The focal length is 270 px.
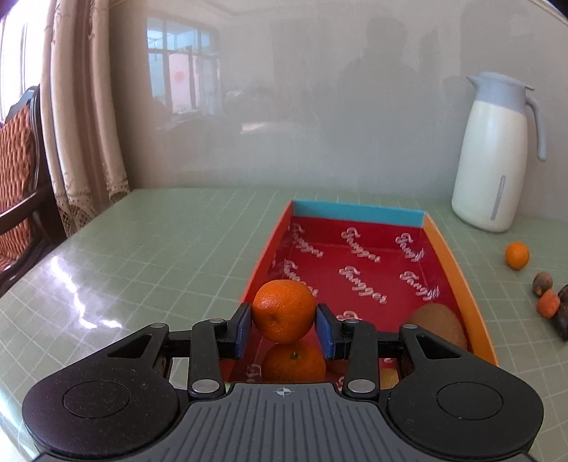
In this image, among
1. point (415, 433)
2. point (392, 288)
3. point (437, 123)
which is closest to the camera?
point (415, 433)

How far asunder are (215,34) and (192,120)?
192 mm

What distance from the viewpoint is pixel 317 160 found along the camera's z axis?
1.578ft

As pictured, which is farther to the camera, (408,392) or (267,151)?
(267,151)

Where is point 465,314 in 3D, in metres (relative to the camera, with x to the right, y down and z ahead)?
(0.137, 0.052, 0.159)

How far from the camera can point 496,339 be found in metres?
0.18

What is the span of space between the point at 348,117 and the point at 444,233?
0.26 metres

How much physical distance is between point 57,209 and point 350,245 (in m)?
0.71

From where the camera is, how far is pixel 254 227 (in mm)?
374

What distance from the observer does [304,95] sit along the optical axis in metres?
0.42

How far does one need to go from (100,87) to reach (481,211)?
0.79 metres

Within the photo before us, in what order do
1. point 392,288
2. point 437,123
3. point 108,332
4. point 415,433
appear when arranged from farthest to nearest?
point 437,123, point 392,288, point 108,332, point 415,433

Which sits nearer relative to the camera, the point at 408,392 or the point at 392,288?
the point at 408,392

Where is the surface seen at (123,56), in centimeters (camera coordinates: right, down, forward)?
(-38.1, -45.3, 42.5)

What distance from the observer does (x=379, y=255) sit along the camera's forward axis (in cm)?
30.2

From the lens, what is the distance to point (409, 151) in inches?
16.88

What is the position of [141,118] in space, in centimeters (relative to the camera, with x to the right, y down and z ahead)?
(-32.8, -29.7, 50.3)

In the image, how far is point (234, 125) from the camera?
1.569ft

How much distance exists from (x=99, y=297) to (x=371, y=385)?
0.29 meters

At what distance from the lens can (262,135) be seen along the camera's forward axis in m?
0.48

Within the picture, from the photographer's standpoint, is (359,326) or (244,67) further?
(244,67)

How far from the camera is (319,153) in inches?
18.64

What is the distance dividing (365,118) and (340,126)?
0.161 feet
